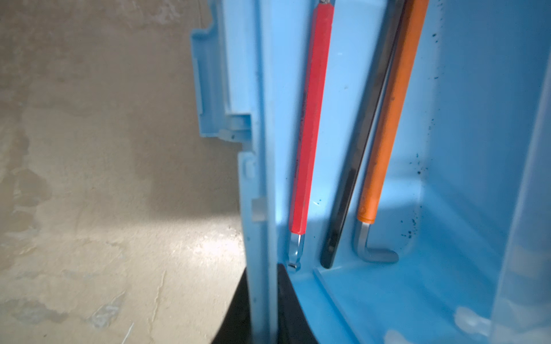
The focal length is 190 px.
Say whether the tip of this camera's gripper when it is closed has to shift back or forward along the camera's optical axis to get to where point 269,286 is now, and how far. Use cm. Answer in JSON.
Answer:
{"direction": "back", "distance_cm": 3.1}

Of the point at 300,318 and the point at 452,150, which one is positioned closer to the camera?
the point at 300,318

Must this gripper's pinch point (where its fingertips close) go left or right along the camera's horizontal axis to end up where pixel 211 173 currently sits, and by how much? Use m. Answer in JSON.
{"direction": "left", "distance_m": 0.033}

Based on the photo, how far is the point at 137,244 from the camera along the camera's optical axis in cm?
12.0

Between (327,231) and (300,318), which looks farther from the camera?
(327,231)

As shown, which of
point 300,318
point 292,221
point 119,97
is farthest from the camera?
point 292,221

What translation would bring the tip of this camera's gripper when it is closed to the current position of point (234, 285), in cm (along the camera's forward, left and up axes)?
(4.4, 2.1, -2.9)

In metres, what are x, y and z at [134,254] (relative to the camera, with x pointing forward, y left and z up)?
(0.121, 0.081, -0.052)

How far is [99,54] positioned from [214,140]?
0.07m

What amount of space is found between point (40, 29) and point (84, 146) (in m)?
0.06

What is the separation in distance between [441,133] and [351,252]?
0.336 feet

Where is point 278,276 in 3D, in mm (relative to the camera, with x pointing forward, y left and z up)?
(84, -6, -45)

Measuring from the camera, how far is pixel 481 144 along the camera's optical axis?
0.389ft

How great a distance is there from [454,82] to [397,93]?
43 millimetres

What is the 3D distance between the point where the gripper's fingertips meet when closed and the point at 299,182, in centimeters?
5.6

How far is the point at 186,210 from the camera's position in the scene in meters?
0.12

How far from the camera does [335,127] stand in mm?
127

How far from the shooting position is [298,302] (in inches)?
2.76

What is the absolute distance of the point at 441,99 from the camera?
134mm

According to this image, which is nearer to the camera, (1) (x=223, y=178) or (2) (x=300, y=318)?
(2) (x=300, y=318)

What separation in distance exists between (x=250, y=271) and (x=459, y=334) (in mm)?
141

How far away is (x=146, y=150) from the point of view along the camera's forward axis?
0.11 m

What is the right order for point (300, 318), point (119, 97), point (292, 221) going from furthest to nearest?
point (292, 221) > point (119, 97) > point (300, 318)

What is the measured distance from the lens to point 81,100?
0.10 m

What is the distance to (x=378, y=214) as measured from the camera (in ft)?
0.47

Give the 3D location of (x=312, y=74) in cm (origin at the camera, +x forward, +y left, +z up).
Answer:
(11.4, -2.8, 5.1)

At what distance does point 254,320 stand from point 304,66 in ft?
0.39
